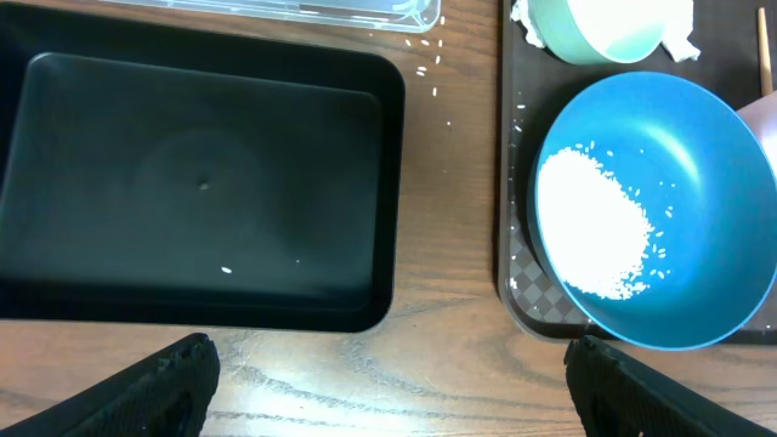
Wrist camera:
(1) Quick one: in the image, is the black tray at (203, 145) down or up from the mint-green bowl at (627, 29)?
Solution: Down
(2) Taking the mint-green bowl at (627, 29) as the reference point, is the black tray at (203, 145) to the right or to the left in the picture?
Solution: Left
